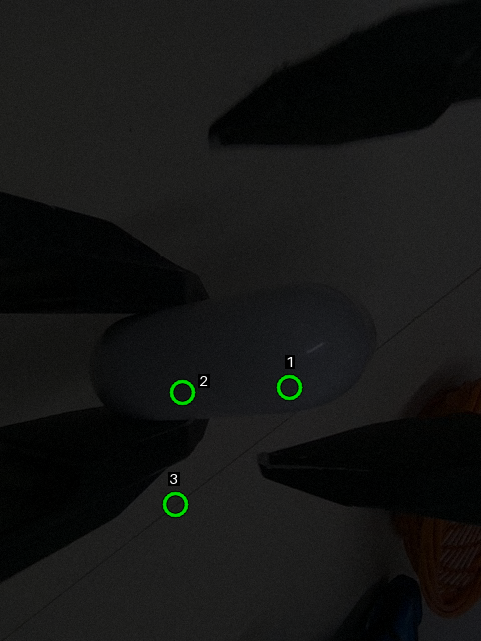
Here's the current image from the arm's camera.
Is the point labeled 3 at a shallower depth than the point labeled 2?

nope

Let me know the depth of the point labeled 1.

about 6.4 centimetres

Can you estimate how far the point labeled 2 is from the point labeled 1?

about 1.7 centimetres

